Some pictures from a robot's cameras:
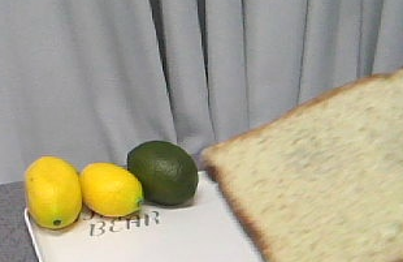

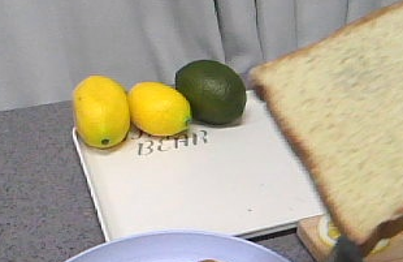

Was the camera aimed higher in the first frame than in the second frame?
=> yes
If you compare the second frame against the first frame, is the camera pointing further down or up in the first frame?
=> up
